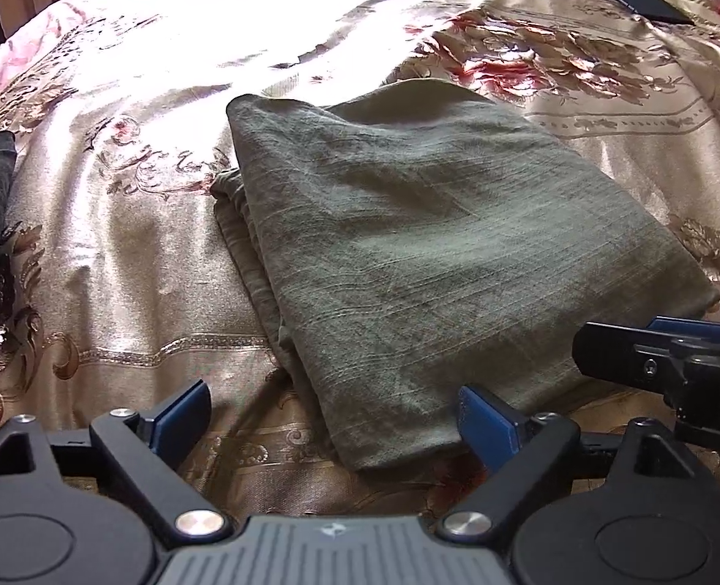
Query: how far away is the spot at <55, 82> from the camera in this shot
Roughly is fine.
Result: 0.43 metres.
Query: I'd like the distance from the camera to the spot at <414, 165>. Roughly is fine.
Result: 0.22 metres.
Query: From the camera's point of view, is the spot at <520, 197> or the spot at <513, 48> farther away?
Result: The spot at <513, 48>.
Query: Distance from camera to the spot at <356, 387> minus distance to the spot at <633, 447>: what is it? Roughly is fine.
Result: 0.07 metres.
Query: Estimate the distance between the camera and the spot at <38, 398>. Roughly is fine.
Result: 0.17 metres.
